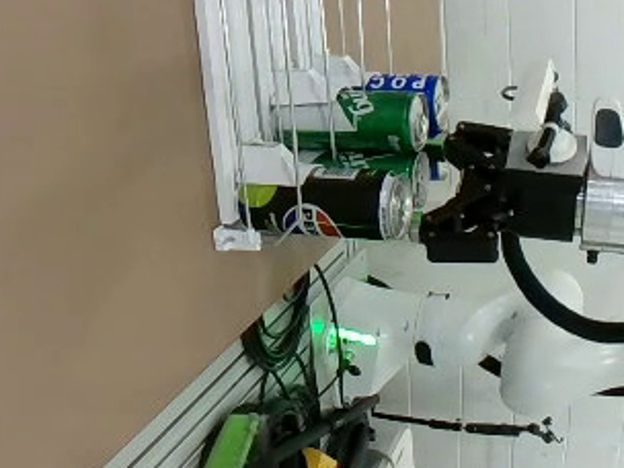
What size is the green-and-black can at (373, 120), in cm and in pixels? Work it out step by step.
True span: about 13.0 cm
Edges: (279, 117), (427, 122)
Span in the image = sqrt((427 - 279)^2 + (122 - 117)^2) = 148 px
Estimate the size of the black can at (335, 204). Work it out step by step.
True span: about 13.7 cm
Edges: (243, 204), (413, 204)
Span in the image = 413 - 243 = 170 px
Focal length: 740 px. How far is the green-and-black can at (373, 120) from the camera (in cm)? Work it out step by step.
Depth = focal length * true span / span in the image = 740 * 13.0 / 148 = 65.0 cm
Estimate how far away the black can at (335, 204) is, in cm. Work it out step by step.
Depth = focal length * true span / span in the image = 740 * 13.7 / 170 = 59.6 cm
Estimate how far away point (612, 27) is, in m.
1.921
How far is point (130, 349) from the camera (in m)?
0.501
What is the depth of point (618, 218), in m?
0.569
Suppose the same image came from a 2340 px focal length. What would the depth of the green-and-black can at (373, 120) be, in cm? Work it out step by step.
Depth = focal length * true span / span in the image = 2340 * 13.0 / 148 = 205.5 cm
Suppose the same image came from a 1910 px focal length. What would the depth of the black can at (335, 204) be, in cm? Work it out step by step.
Depth = focal length * true span / span in the image = 1910 * 13.7 / 170 = 153.9 cm
